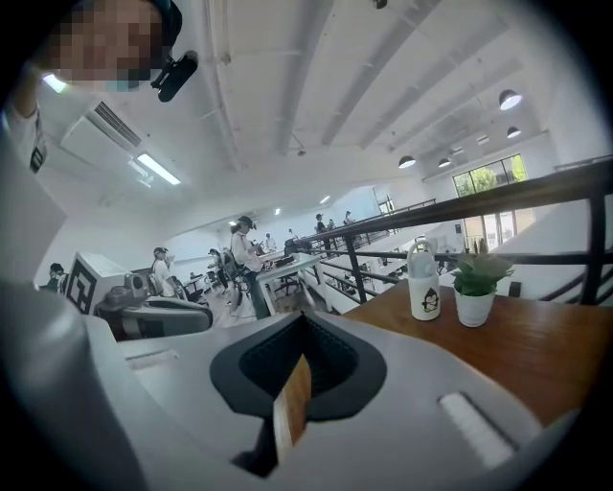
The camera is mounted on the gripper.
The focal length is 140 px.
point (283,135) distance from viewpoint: 3.10 m
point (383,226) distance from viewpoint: 0.77 m
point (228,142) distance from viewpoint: 2.44 m
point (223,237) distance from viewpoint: 4.33 m
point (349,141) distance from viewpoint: 3.86 m
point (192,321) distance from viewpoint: 0.12 m
